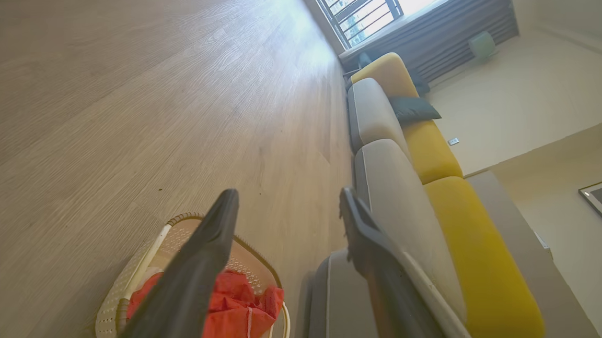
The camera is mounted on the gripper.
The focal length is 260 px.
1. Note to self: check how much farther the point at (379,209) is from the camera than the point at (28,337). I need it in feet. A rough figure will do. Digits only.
4
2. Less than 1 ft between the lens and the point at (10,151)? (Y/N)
N
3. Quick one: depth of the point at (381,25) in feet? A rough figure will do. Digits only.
12
